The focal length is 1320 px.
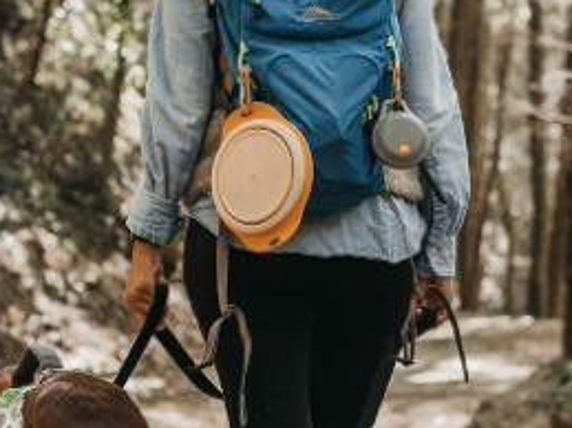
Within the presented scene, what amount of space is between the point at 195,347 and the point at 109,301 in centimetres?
140

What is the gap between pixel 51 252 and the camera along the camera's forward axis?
540 inches

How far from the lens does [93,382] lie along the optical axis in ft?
10.5

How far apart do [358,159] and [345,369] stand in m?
0.52

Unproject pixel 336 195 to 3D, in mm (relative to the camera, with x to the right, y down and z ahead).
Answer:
(108, -41, 2812)

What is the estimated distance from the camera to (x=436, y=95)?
120 inches

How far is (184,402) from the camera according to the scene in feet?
39.1

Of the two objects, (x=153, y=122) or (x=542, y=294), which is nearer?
(x=153, y=122)

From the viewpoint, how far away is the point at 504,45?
29923 millimetres

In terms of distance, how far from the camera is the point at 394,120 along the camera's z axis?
9.29ft

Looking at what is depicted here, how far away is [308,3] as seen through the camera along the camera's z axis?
281 centimetres

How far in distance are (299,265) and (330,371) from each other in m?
0.32

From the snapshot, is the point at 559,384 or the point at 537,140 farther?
the point at 537,140

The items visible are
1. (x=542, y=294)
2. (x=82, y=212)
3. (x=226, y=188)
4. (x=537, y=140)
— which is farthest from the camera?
(x=542, y=294)

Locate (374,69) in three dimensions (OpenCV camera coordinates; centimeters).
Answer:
(19, -32, 286)

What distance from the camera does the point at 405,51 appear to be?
121 inches

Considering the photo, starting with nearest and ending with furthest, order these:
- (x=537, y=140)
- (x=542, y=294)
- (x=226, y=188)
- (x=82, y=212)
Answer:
(x=226, y=188) < (x=82, y=212) < (x=537, y=140) < (x=542, y=294)

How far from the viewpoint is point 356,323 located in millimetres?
2998

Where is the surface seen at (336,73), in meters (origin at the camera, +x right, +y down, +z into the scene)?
(0.11, -0.30, 2.81)

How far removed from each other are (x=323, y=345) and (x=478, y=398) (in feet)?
32.8

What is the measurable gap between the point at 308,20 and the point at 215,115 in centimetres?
33

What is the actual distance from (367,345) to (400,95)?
0.57 meters

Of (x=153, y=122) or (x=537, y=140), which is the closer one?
(x=153, y=122)
